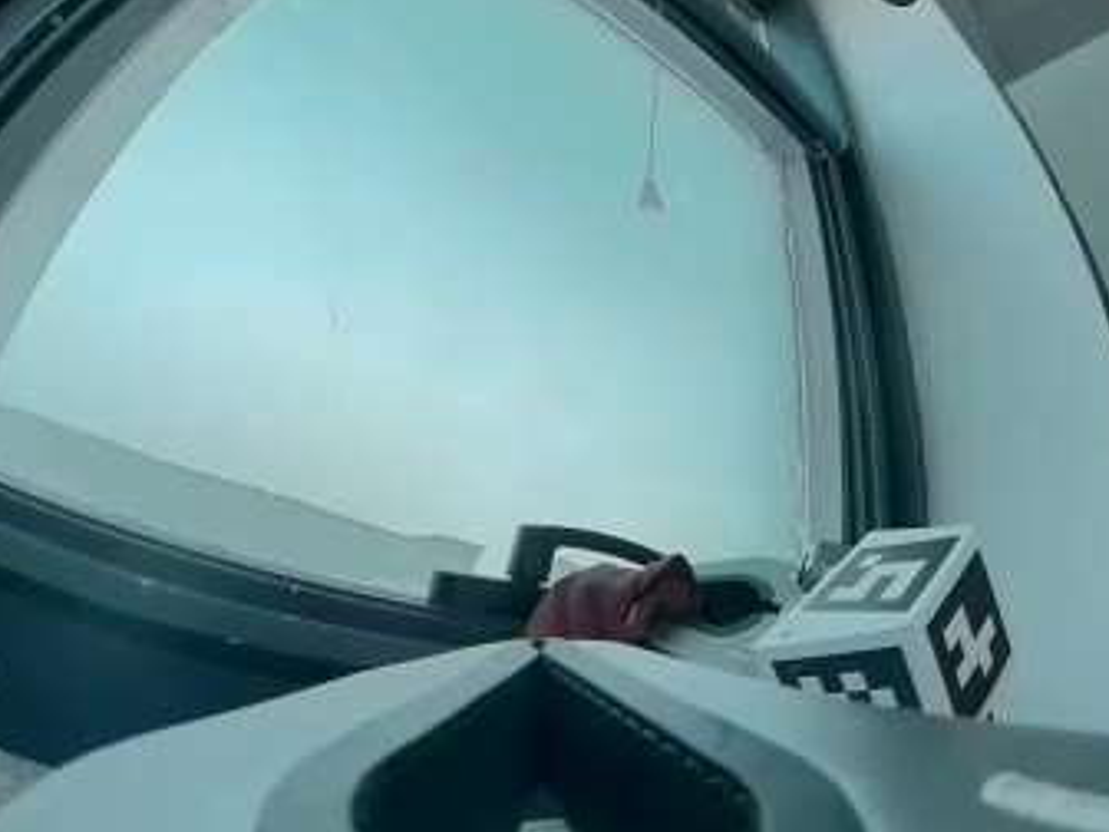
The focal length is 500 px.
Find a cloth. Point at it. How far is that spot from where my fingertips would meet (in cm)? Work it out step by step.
Where the fingertips would meet: at (556, 632), depth ≈ 11.0 cm
Cloth: at (605, 599), depth ≈ 25.2 cm
Forward = object depth - fingertip depth = 25.2 - 11.0 = 14.2 cm
Right of the fingertips ≈ 3.6 cm
Down from the fingertips ≈ 5.0 cm
Distance = √(forward² + right² + down²) = √(14.2² + 3.6² + 5.0²) = 15.5 cm
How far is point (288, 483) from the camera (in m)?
0.273
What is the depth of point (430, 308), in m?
0.349
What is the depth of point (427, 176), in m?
0.373
